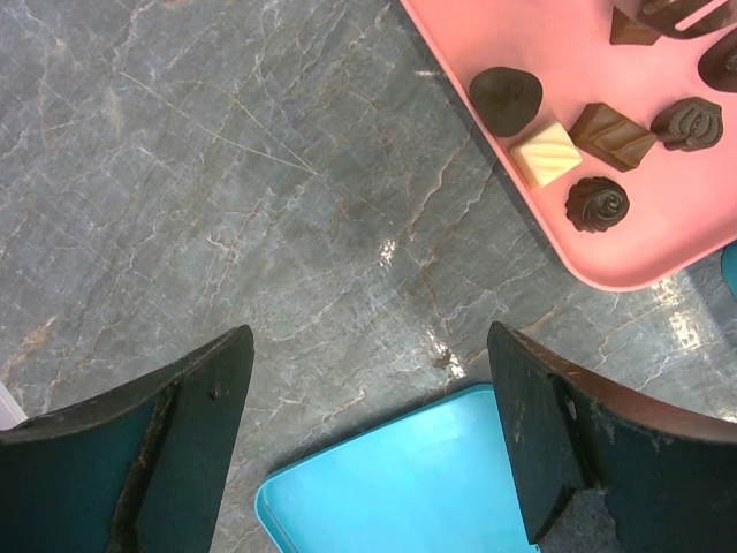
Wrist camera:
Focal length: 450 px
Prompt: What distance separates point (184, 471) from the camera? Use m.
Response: 0.10 m

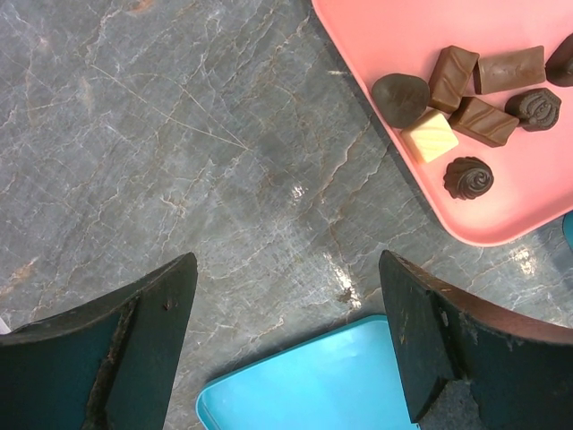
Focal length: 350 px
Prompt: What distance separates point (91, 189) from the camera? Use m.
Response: 0.27 m

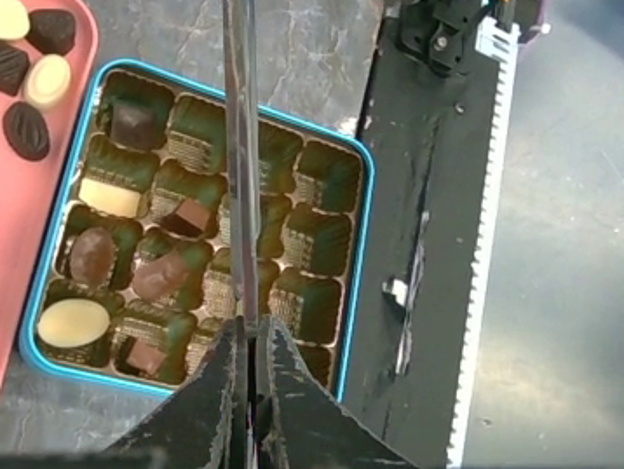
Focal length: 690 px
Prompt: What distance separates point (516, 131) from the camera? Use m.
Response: 0.59 m

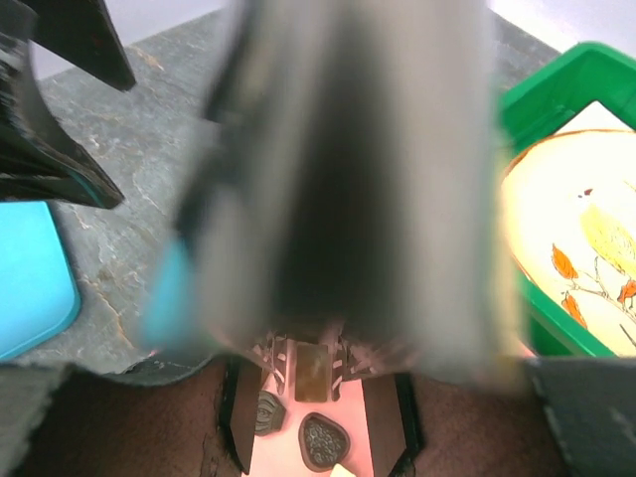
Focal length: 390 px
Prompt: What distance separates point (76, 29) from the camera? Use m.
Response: 0.20 m

